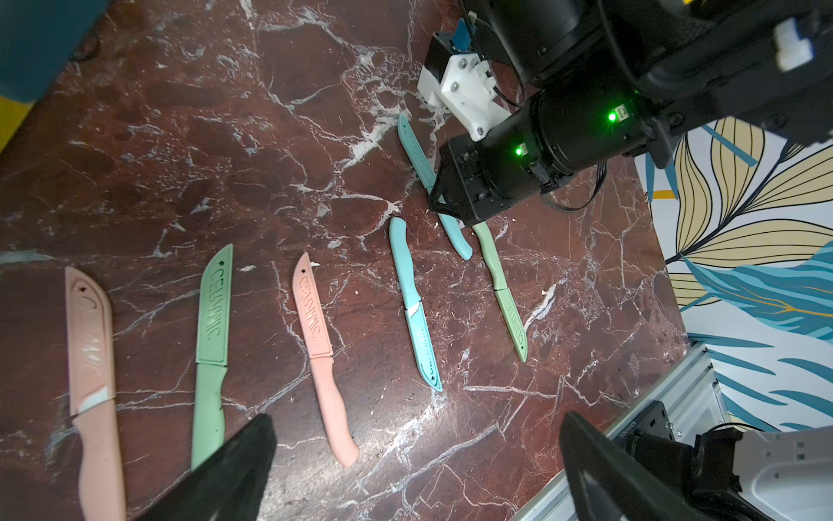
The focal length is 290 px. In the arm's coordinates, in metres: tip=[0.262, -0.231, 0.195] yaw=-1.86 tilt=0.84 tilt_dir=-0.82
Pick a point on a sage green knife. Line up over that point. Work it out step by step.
Sage green knife: at (501, 290)
Going straight down, the gripper lands at: (314, 368)
Error right in the picture ≈ 0.211 m
Error up in the picture ≈ 0.073 m
Picture right, in the arm's axes = (cos(yaw), sin(yaw)) = (cos(-1.86), sin(-1.86)) = (-0.285, -0.958)
Picture up, in the arm's axes = (-sin(yaw), cos(yaw)) = (0.958, -0.285)
Move = error right * picture right + error up * picture up = 0.211 * (-0.285, -0.958) + 0.073 * (0.958, -0.285) = (0.010, -0.223) m
New position = tip + move = (0.262, -0.231) + (0.010, -0.223) = (0.272, -0.454) m
Distance to move = sqrt(0.010^2 + (-0.223)^2) = 0.223 m
Lined up before the move (within 0.02 m)? 0.223 >= 0.02, so no
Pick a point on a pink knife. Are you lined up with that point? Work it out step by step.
Pink knife: at (305, 291)
Going straight down, the gripper lands at: (314, 368)
Error right in the picture ≈ -0.012 m
Error up in the picture ≈ 0.059 m
Picture right, in the arm's axes = (cos(yaw), sin(yaw)) = (cos(-1.86), sin(-1.86)) = (-0.285, -0.958)
Picture up, in the arm's axes = (-sin(yaw), cos(yaw)) = (0.958, -0.285)
Move = error right * picture right + error up * picture up = -0.012 * (-0.285, -0.958) + 0.059 * (0.958, -0.285) = (0.060, -0.005) m
New position = tip + move = (0.262, -0.231) + (0.060, -0.005) = (0.322, -0.236) m
Distance to move = sqrt(0.060^2 + (-0.005)^2) = 0.060 m
Lined up (within 0.02 m)? 0.060 >= 0.02, so no
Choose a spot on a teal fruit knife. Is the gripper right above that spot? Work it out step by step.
Teal fruit knife: at (414, 313)
Going straight down, the gripper lands at: (314, 368)
Error right in the picture ≈ 0.094 m
Error up in the picture ≈ 0.045 m
Picture right, in the arm's axes = (cos(yaw), sin(yaw)) = (cos(-1.86), sin(-1.86)) = (-0.285, -0.958)
Picture up, in the arm's axes = (-sin(yaw), cos(yaw)) = (0.958, -0.285)
Move = error right * picture right + error up * picture up = 0.094 * (-0.285, -0.958) + 0.045 * (0.958, -0.285) = (0.016, -0.103) m
New position = tip + move = (0.262, -0.231) + (0.016, -0.103) = (0.278, -0.334) m
Distance to move = sqrt(0.016^2 + (-0.103)^2) = 0.104 m
Lined up (within 0.02 m)? 0.104 >= 0.02, so no
